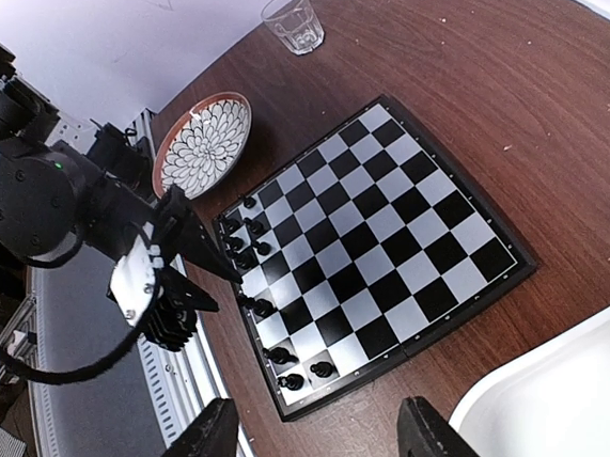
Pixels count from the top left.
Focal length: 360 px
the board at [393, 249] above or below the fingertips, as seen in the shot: above
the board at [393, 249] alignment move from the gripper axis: 8 centimeters to the right / 7 centimeters down
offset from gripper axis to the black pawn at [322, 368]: 1 centimeter to the right / 16 centimeters down
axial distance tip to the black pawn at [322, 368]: 18 centimeters
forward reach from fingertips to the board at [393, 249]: 24 centimeters
